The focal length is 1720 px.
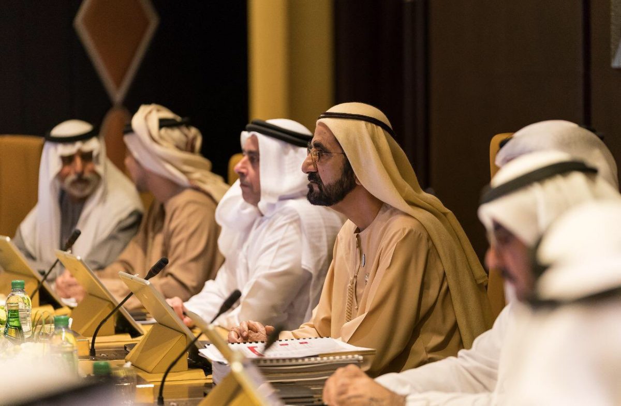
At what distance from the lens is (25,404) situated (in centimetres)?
287

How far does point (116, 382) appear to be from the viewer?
13.7 ft

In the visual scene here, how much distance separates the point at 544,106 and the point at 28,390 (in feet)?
15.5

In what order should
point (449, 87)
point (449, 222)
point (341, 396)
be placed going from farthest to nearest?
point (449, 87) → point (449, 222) → point (341, 396)

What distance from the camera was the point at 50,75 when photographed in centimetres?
1358

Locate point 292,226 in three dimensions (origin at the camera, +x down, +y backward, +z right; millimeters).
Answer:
(104, -7652, -79)

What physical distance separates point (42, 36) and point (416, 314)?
28.5 feet

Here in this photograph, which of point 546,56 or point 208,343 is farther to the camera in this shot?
point 546,56

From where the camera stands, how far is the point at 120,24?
46.2ft

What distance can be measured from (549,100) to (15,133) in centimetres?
710

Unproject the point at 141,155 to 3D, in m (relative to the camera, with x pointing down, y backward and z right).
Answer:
(-0.28, -10.25, -1.01)

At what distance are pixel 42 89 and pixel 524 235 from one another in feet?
35.8

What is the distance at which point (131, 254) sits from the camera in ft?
33.0

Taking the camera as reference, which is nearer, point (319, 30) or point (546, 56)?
point (546, 56)

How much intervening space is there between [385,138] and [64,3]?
8.18 meters

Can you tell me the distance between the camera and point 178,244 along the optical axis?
940cm

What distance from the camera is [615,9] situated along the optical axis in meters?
6.29

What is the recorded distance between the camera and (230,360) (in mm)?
3350

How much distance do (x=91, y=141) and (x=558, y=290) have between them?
8820 mm

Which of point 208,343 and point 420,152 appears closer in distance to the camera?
point 208,343

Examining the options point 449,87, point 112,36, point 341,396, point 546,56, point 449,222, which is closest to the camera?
point 341,396

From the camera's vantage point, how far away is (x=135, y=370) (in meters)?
5.57

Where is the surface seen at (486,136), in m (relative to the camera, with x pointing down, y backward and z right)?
(-0.32, -8.35, 0.85)
